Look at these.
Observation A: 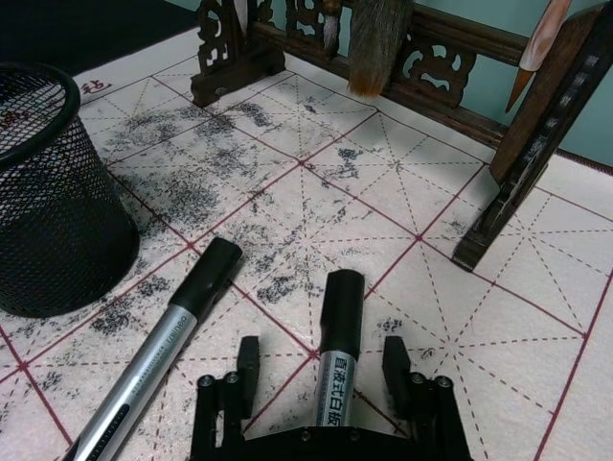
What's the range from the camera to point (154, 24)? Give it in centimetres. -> That's 43.5cm.
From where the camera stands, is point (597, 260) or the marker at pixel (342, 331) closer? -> That would be the marker at pixel (342, 331).
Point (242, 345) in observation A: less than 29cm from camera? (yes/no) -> Yes
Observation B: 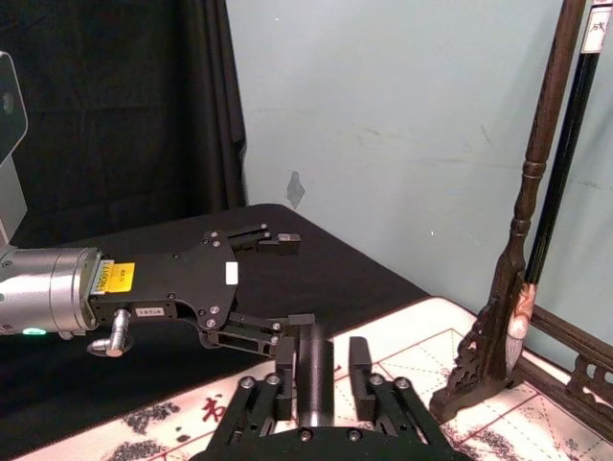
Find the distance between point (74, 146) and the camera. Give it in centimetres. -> Roughly 74.0cm.
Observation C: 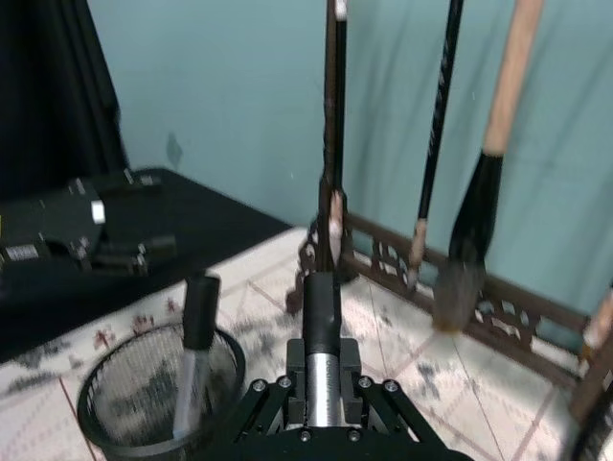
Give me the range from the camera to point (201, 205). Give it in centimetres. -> Estimated at 52.8cm.
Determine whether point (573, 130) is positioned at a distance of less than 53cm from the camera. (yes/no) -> Yes
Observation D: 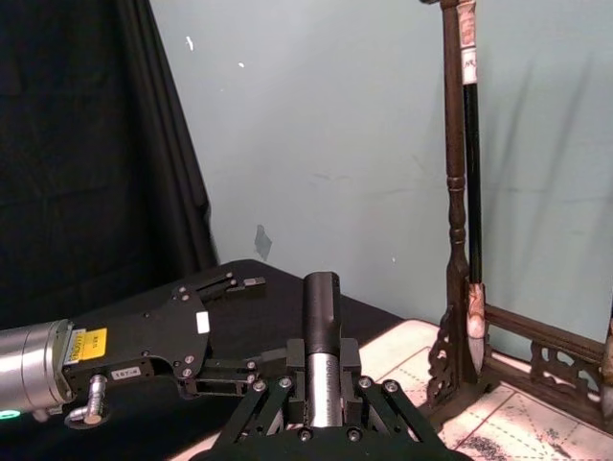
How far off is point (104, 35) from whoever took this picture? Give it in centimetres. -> Estimated at 80.2cm.
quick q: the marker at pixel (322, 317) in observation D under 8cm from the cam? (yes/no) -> No
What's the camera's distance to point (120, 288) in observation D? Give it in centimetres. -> Approximately 86.7cm.
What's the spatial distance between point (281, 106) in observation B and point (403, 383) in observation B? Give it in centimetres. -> 66.0cm
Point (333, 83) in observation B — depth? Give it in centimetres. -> Roughly 58.2cm.
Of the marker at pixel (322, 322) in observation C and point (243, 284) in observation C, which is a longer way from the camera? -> That's point (243, 284) in observation C.
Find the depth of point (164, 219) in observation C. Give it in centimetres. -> That's 49.3cm.
